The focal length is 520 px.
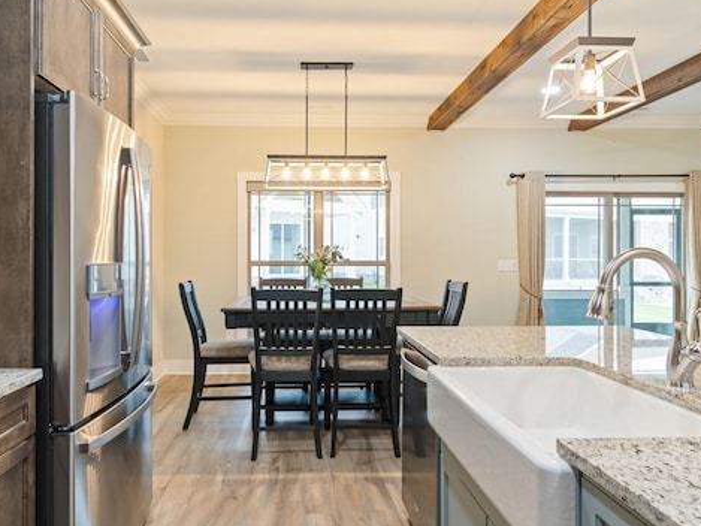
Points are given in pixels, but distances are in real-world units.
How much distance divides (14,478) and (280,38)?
9.66 feet

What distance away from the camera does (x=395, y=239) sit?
18.1 feet

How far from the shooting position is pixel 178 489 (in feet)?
9.02

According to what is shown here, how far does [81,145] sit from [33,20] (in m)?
0.41

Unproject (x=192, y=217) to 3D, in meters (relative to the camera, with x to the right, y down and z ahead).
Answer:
(-1.64, -0.47, 5.26)

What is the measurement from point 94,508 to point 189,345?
142 inches

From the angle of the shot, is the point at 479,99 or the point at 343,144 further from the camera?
the point at 343,144

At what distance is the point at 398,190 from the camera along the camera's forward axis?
217 inches

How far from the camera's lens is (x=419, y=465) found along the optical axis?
2125mm

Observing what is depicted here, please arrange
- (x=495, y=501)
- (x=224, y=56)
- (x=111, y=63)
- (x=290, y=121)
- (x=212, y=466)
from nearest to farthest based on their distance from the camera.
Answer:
(x=495, y=501) → (x=111, y=63) → (x=212, y=466) → (x=224, y=56) → (x=290, y=121)

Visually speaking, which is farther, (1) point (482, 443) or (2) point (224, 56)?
(2) point (224, 56)

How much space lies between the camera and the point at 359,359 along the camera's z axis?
11.2 ft

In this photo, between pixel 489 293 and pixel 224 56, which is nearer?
pixel 224 56

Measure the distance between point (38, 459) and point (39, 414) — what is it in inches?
5.5

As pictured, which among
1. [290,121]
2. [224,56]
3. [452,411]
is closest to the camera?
[452,411]

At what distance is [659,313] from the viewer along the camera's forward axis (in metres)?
5.87

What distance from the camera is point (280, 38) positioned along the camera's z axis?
3.42m

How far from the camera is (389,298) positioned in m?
3.23

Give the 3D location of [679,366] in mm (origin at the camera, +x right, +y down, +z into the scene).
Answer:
(829, 263, 1410)

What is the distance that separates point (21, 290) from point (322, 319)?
206 cm

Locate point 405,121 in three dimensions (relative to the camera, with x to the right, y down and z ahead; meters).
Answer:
(0.56, -1.47, 5.47)

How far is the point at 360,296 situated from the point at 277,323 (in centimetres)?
55

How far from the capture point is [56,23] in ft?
5.49
